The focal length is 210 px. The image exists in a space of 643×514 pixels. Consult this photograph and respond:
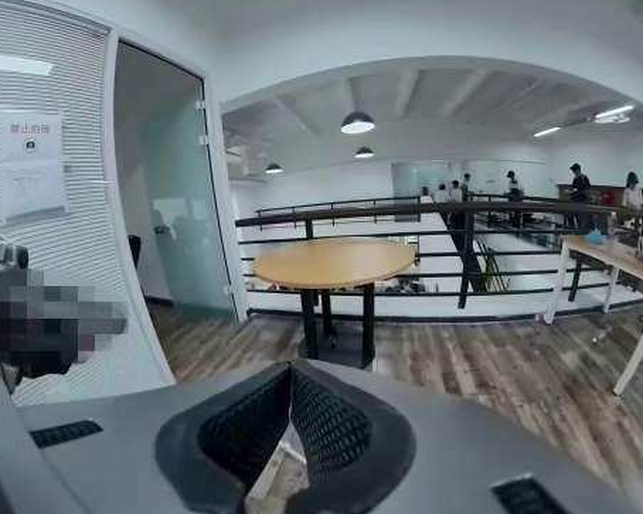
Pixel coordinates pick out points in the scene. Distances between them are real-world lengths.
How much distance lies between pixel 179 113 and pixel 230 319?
82.91 inches

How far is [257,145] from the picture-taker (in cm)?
540.0

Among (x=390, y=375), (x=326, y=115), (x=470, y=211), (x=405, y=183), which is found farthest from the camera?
(x=405, y=183)

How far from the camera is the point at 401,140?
582.9 cm

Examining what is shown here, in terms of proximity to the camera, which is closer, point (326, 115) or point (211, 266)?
point (211, 266)

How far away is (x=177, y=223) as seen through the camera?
1844 mm

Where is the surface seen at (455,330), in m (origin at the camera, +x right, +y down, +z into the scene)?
(1.105, 0.595, 1.607)

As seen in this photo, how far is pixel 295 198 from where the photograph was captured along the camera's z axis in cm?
680.8

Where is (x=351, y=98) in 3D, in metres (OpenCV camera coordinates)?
(0.820, -3.748, 4.445)

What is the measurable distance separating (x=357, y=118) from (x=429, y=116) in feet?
13.91

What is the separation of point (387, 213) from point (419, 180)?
546.9cm

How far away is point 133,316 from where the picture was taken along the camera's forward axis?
3.097ft

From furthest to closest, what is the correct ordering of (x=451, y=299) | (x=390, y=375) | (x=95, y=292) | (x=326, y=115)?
(x=326, y=115)
(x=451, y=299)
(x=390, y=375)
(x=95, y=292)

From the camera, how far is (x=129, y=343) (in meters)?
0.89

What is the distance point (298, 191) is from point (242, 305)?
17.627 ft

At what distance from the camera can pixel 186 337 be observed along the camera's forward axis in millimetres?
1694

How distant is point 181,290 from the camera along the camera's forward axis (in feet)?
6.81

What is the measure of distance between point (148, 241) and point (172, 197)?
2.336 feet

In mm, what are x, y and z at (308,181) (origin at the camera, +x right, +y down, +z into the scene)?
(-396, -2382, 6583)

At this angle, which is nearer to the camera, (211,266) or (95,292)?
(95,292)

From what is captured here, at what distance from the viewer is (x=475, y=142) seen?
208.53 inches

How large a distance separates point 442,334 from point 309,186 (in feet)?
19.52

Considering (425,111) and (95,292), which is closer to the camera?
(95,292)
